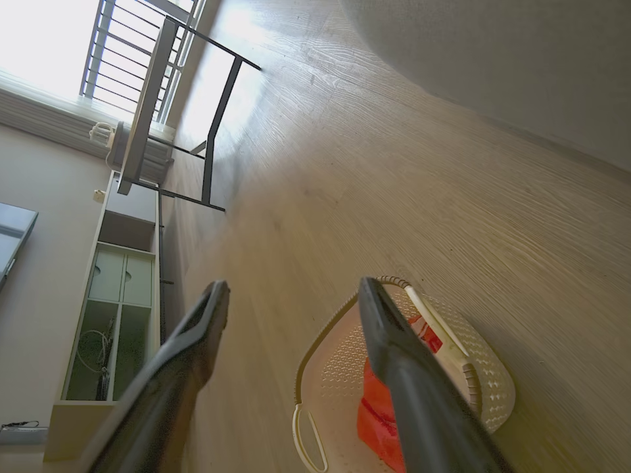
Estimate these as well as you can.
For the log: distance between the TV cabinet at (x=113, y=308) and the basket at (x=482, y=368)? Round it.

1.6 metres.

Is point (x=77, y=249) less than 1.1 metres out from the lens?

No.

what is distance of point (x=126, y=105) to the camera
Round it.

3.3 metres.

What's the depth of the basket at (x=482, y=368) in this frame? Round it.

0.4 metres.

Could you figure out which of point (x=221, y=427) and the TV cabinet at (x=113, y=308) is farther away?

The TV cabinet at (x=113, y=308).

